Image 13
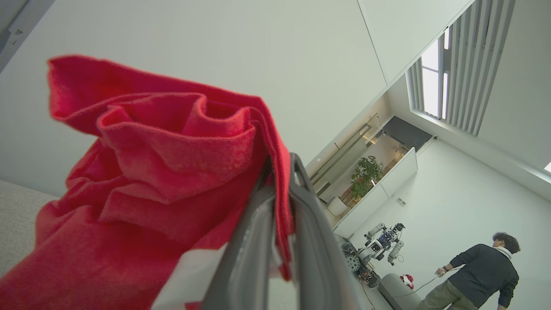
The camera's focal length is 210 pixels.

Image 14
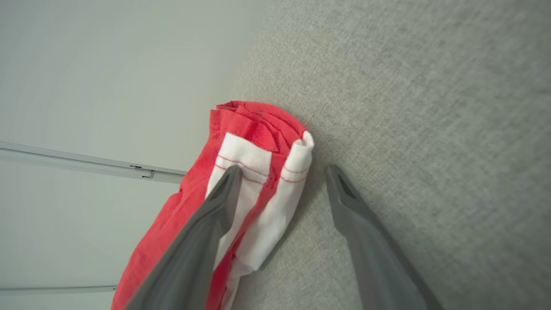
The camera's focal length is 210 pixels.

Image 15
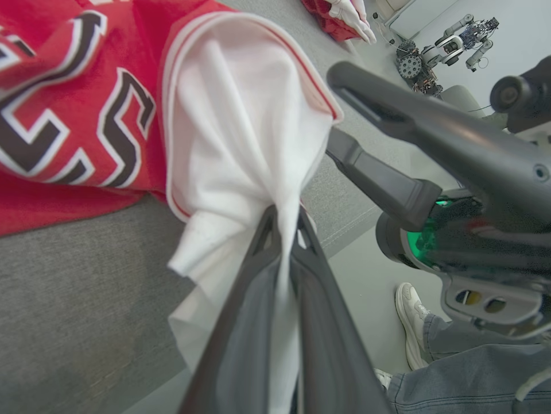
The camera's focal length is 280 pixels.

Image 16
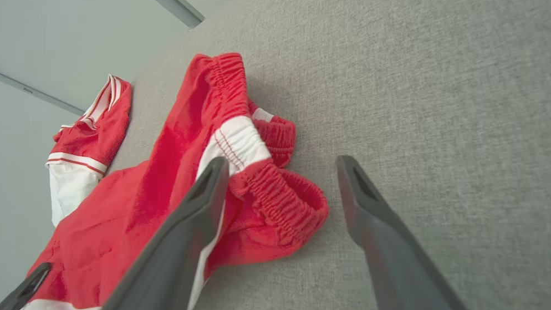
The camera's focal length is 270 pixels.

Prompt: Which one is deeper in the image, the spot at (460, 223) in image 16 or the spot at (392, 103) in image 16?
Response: The spot at (392, 103) in image 16.

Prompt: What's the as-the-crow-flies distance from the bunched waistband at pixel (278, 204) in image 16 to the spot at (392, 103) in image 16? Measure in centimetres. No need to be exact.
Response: 8 cm.

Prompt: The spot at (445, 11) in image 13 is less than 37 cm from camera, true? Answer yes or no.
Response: No.

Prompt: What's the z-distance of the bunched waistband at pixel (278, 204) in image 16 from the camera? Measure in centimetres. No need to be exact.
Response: 12 cm.

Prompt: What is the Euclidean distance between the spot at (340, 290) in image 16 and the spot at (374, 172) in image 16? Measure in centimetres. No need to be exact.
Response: 6 cm.

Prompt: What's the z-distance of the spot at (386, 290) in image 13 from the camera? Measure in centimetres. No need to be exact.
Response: 268 cm.

